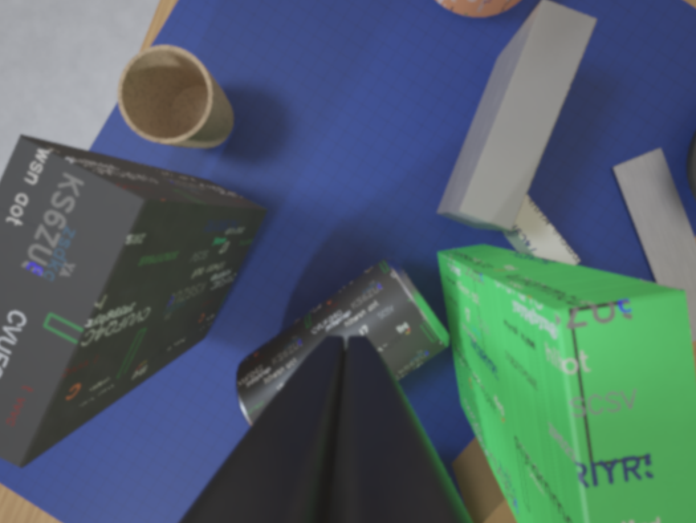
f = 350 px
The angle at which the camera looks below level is 82 degrees.
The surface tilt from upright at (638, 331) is 90 degrees.
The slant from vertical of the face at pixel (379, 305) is 60 degrees.
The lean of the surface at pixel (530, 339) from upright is 0 degrees.
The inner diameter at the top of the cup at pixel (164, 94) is 5.1 centimeters.
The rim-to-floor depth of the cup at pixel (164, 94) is 4.1 centimeters.
